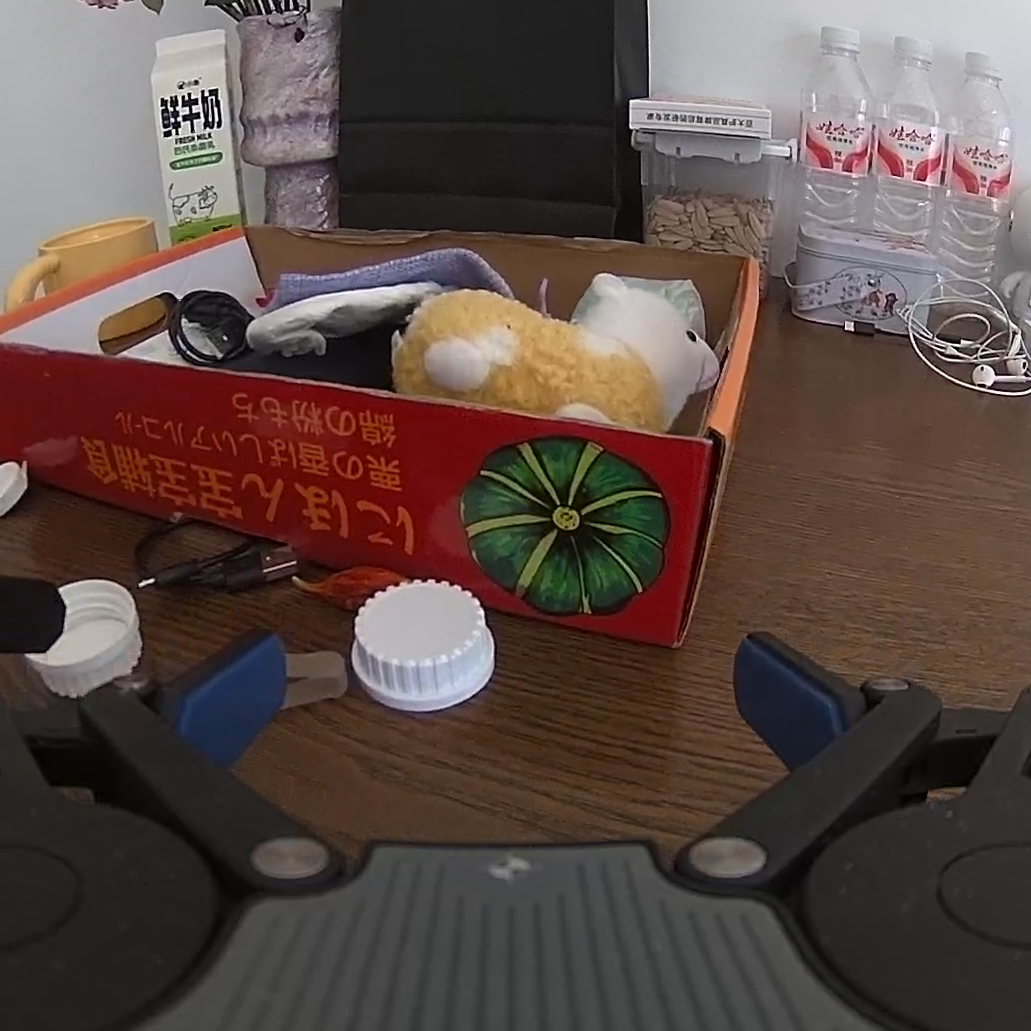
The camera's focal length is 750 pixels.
Question: The ridged white lid at (424,647) — how wide is it in reality? In cm, please. Just the number.
Answer: 3.9

Question: Depth-wise, the plush toy at (630,367) or the ridged white lid at (424,647): which comes first?
Answer: ridged white lid

Question: What distance separates the box at (352,475) from the camera? In cm, please. Just the number.
Answer: 22.2

